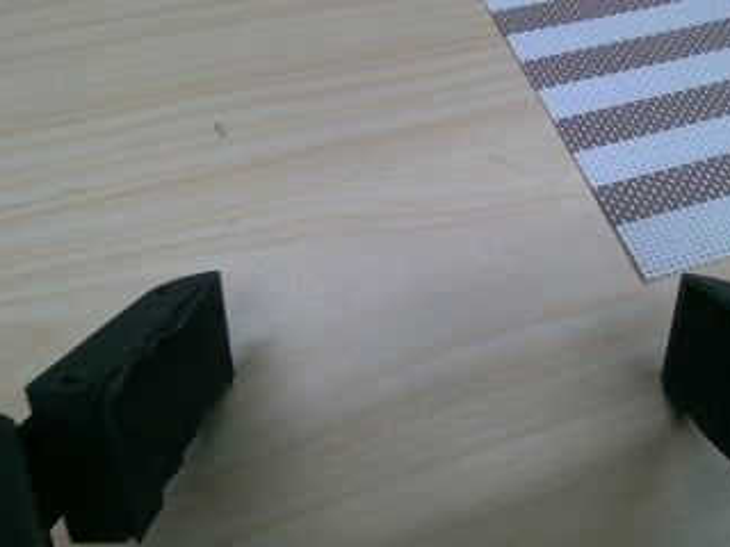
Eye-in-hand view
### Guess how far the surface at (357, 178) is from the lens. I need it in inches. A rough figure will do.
around 5 inches

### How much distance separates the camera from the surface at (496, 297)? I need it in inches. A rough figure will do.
around 4 inches

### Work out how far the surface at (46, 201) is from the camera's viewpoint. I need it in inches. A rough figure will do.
around 5 inches

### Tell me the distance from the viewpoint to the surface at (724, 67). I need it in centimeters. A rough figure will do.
around 13 centimeters

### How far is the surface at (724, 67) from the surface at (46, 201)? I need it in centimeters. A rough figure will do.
around 18 centimeters

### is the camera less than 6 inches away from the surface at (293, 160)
yes

